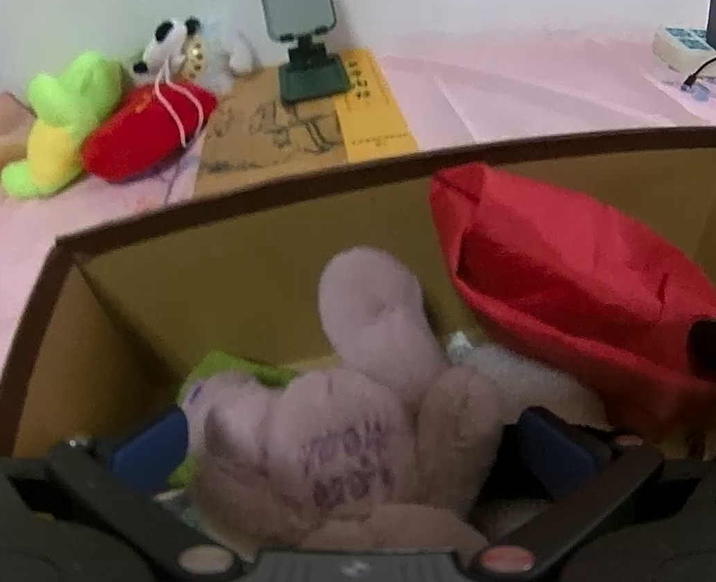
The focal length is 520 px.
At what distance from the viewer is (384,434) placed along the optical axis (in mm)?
139

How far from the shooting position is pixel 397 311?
0.18 metres

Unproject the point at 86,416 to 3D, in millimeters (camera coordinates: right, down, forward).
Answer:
(-106, 50, 177)

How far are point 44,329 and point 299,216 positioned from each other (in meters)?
0.11

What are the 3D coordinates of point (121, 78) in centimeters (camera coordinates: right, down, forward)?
(-27.2, -24.3, 51.1)

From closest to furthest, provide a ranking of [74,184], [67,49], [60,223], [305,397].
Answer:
[305,397]
[60,223]
[74,184]
[67,49]

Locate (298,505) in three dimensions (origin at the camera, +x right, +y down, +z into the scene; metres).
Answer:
(-0.016, 0.058, 0.129)

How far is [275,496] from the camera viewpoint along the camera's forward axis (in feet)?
0.44

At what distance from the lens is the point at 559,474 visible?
10.5cm

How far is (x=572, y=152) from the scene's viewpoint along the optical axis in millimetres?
197

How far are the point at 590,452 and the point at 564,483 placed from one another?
0.041ft

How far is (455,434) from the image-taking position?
0.14m

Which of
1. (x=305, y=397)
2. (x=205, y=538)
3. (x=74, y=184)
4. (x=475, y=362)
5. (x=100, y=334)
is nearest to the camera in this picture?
(x=205, y=538)

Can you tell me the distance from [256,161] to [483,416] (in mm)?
315

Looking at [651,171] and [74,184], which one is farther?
[74,184]

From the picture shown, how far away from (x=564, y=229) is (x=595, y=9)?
539 millimetres

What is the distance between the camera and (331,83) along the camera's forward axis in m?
0.47

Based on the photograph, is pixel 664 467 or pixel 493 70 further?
pixel 493 70

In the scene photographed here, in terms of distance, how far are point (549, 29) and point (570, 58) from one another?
0.267ft

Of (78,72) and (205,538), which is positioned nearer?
(205,538)

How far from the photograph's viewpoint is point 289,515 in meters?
0.13

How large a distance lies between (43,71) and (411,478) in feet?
2.06

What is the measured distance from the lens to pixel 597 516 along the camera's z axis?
0.212 feet
